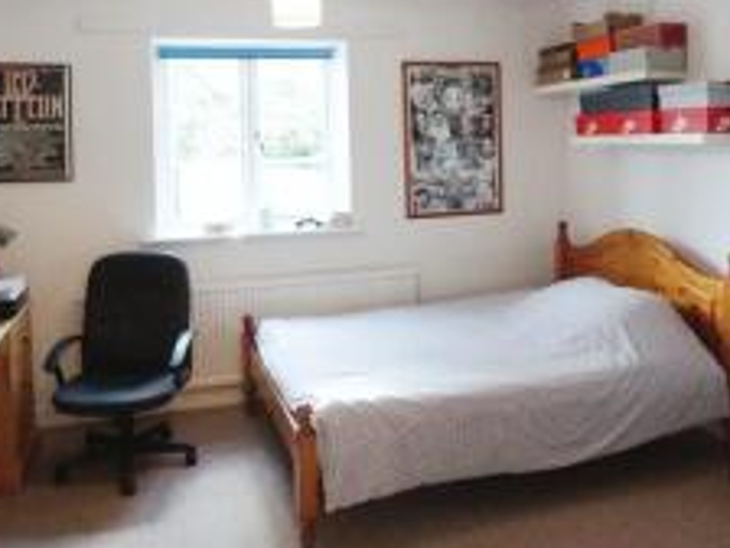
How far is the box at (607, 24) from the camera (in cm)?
353.9
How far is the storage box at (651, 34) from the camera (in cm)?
328.9
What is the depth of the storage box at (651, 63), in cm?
326.6
